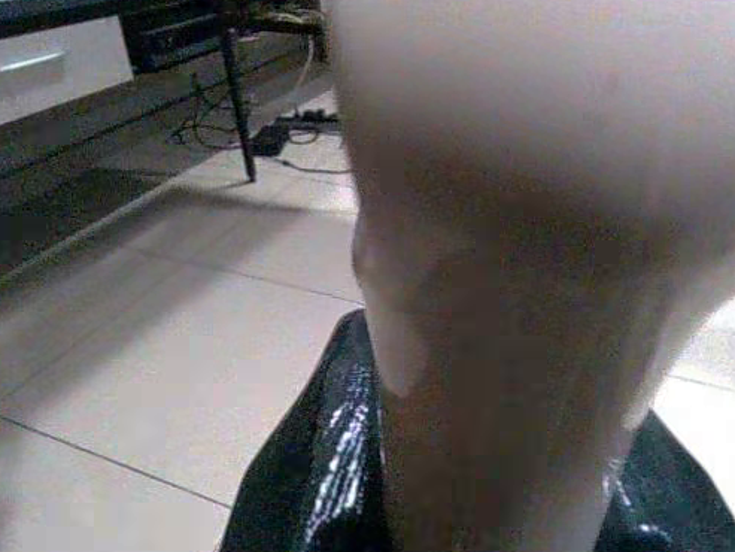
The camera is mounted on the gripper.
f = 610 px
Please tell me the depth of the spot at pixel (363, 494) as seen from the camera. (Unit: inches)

2.4 in

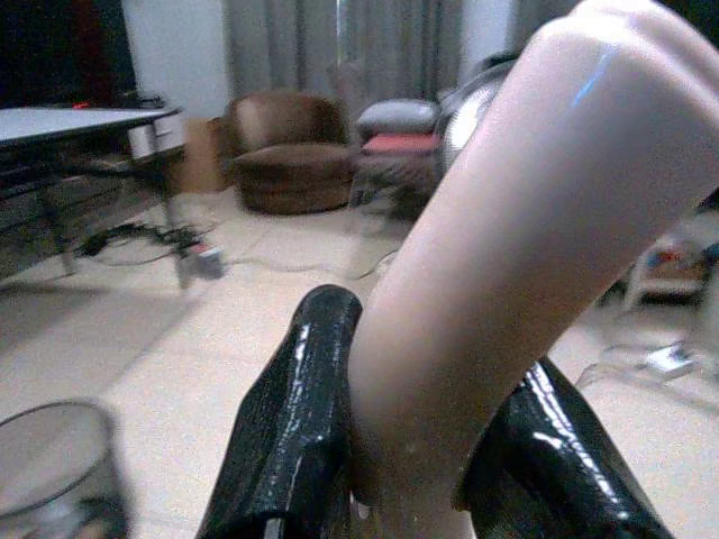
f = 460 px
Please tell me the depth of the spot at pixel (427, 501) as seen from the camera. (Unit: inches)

2.7 in

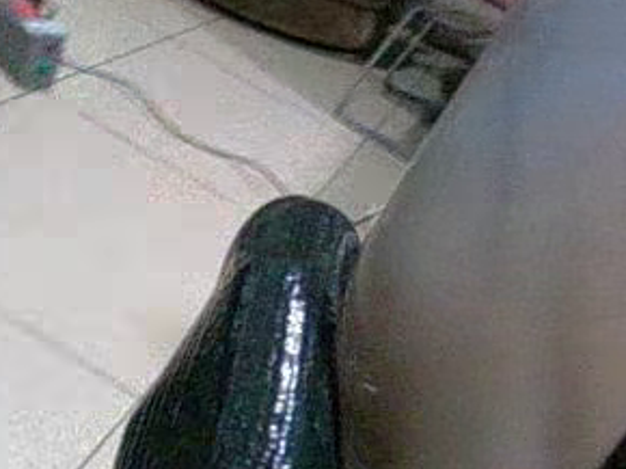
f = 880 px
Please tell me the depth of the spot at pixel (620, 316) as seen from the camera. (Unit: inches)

2.2 in

